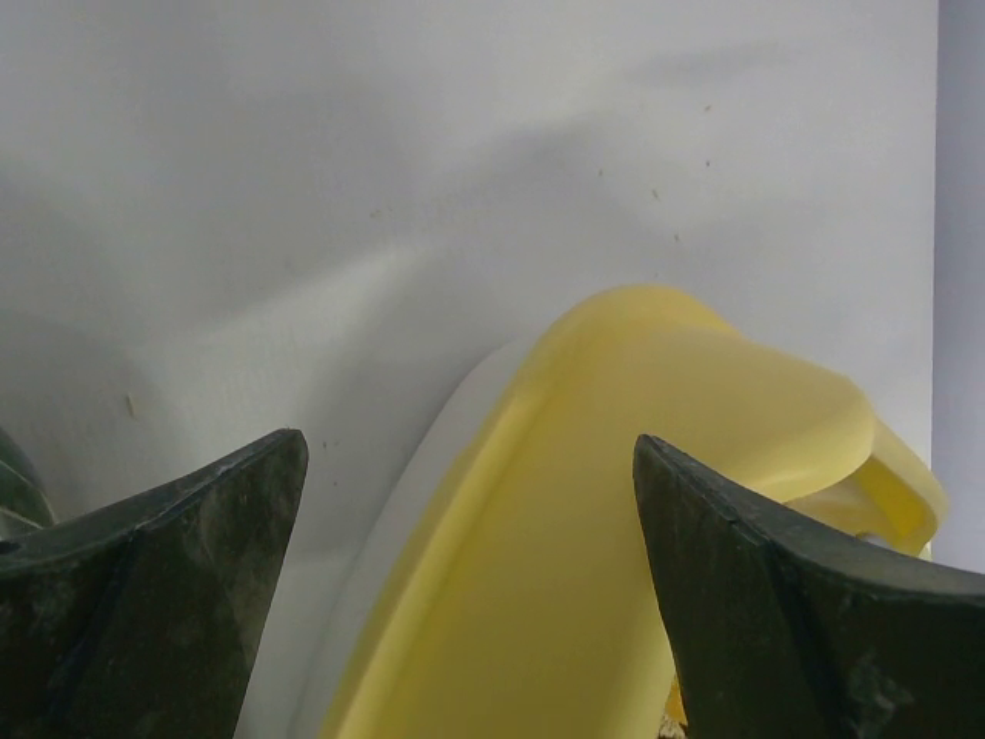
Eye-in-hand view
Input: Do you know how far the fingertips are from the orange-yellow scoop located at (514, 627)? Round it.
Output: 5 cm
